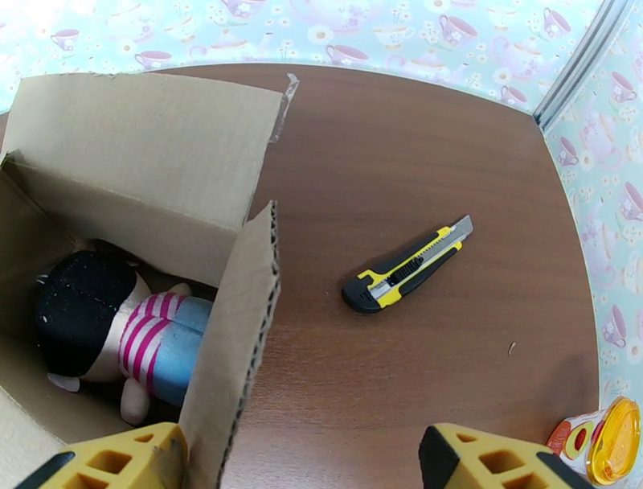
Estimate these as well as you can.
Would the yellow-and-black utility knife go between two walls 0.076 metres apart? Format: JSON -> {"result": true}
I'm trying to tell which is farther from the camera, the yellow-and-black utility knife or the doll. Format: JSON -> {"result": "yellow-and-black utility knife"}
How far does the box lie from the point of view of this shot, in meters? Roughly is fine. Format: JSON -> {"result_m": 0.15}
